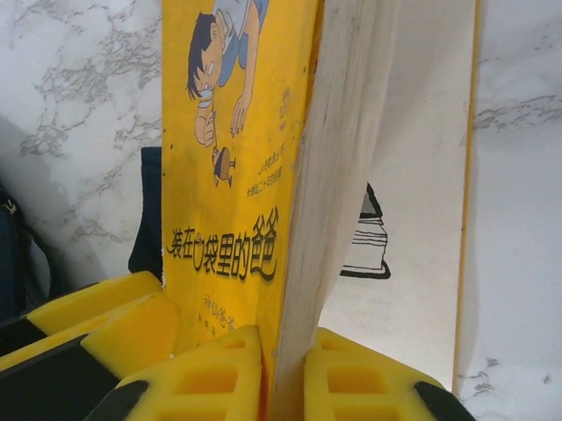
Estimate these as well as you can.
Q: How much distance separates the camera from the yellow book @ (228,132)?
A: approx. 0.122 m
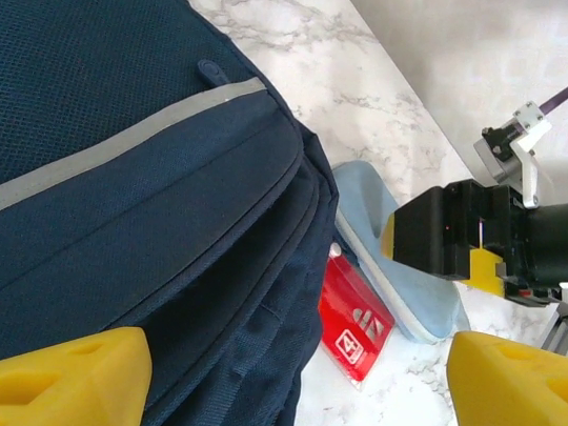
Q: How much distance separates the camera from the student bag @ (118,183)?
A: approx. 0.147 m
